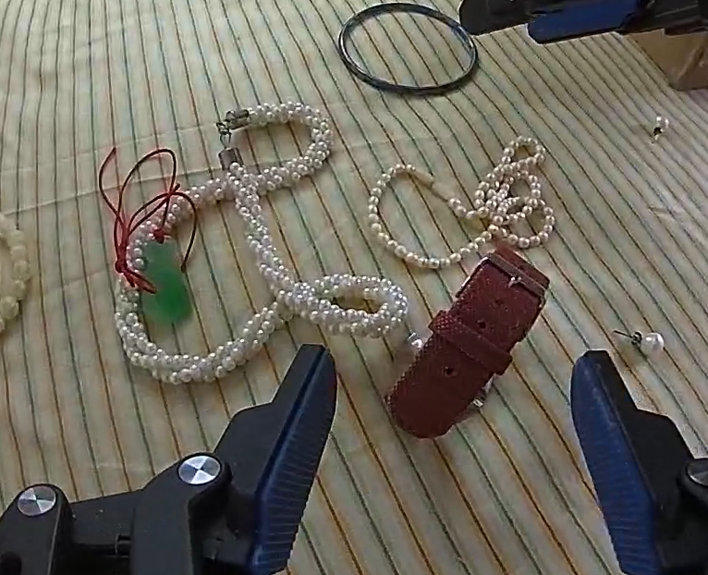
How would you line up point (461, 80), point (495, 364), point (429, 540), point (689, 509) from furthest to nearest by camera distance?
1. point (461, 80)
2. point (429, 540)
3. point (495, 364)
4. point (689, 509)

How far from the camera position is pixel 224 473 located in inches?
3.29

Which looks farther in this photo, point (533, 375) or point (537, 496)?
point (533, 375)

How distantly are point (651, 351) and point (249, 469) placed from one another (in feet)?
0.513

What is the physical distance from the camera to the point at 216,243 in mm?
201

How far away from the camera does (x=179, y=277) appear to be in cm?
19.0

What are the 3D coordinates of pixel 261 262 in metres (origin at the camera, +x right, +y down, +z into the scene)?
(-0.031, -0.008, 0.188)

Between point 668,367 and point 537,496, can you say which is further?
point 668,367

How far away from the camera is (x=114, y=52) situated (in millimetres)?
250

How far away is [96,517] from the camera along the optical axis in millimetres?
80

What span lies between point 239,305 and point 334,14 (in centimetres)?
17.4

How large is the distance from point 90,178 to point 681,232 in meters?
0.248

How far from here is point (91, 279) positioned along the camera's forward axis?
0.621 ft

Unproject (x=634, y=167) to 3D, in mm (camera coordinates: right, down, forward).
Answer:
(127, -53, 232)

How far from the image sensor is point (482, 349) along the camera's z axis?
0.434 ft

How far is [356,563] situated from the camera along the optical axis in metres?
0.150

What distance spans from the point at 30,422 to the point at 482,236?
0.571 ft

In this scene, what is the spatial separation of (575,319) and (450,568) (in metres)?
0.098

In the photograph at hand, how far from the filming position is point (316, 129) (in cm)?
22.5

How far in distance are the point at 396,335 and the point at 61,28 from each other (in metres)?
0.244

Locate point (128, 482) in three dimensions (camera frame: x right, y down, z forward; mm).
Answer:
(-69, 60, 157)

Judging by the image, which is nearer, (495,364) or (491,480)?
(495,364)

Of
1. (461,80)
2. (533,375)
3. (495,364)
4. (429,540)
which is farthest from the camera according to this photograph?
(461,80)
